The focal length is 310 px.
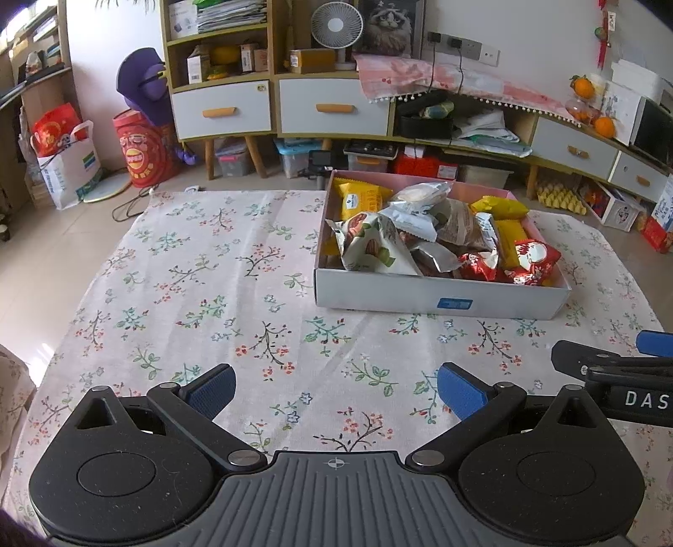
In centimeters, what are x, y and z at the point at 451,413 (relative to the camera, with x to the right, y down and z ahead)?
(8.5, 9.3, 21.3)

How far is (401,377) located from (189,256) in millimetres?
266

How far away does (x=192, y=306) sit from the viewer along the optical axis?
0.934 ft

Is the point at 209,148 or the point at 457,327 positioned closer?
the point at 457,327

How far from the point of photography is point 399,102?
865 mm

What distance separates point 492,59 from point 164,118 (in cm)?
131.4

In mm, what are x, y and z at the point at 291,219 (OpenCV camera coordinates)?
(-58, -88, 384)

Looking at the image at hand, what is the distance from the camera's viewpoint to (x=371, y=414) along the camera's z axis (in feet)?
0.71

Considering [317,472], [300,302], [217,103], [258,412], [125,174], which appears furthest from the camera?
[125,174]

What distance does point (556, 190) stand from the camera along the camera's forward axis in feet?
3.68

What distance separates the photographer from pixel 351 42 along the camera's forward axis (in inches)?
31.77

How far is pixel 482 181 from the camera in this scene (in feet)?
3.51

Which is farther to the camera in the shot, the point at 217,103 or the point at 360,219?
the point at 217,103

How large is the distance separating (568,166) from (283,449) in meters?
1.34

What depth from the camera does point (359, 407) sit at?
0.22 meters

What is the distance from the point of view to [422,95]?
0.84 metres

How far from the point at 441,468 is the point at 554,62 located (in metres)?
1.55

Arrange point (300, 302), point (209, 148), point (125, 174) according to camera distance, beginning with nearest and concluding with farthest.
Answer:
1. point (300, 302)
2. point (209, 148)
3. point (125, 174)

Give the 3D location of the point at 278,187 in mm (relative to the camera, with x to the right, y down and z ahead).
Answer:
(-213, -367, 1068)

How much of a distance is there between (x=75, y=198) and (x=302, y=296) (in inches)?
59.94

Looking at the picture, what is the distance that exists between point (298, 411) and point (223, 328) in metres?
0.10

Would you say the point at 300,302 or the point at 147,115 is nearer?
the point at 300,302

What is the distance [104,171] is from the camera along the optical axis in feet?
3.97
